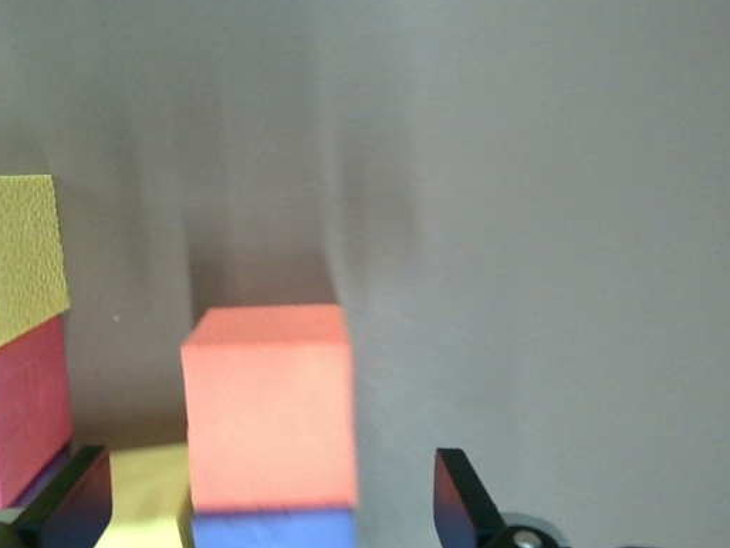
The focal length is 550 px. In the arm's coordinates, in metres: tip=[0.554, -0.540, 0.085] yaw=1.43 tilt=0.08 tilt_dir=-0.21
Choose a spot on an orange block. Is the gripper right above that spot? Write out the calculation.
Orange block: at (266, 368)
Where the gripper would land: (277, 443)
Gap right in the image ≈ -0.003 m
Gap up in the image ≈ 0.027 m
Image right, in the arm's axes = (cos(yaw), sin(yaw)) = (cos(1.43), sin(1.43)) = (0.140, 0.990)
Image up, in the arm's axes = (-sin(yaw), cos(yaw)) = (-0.990, 0.140)
Move = gap right × image right + gap up × image up = -0.003 × (0.140, 0.990) + 0.027 × (-0.990, 0.140) = (-0.027, 0.001) m
Goal = tip + move = (0.554, -0.540) + (-0.027, 0.001) = (0.527, -0.539) m
Length of the move = √((-0.027)² + 0.001²) = 0.027 m
Lined up (within 0.02 m)? 0.027 ≥ 0.02, so no
